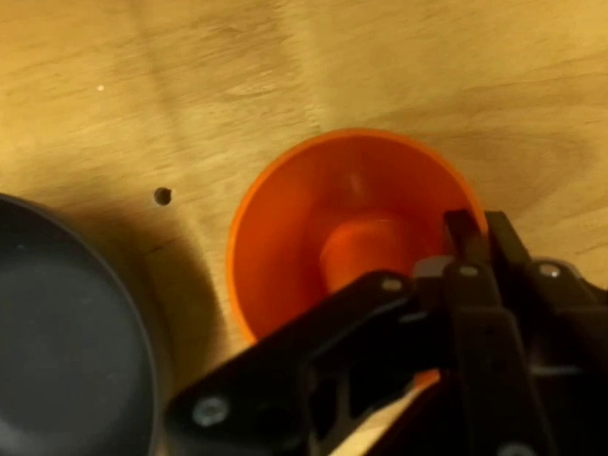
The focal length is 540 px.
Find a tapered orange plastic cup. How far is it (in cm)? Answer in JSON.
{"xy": [344, 205], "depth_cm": 21.2}
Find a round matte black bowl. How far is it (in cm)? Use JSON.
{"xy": [31, 373], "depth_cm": 28.2}
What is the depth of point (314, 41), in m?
0.278
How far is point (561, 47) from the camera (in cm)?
27.2
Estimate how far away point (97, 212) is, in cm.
28.4
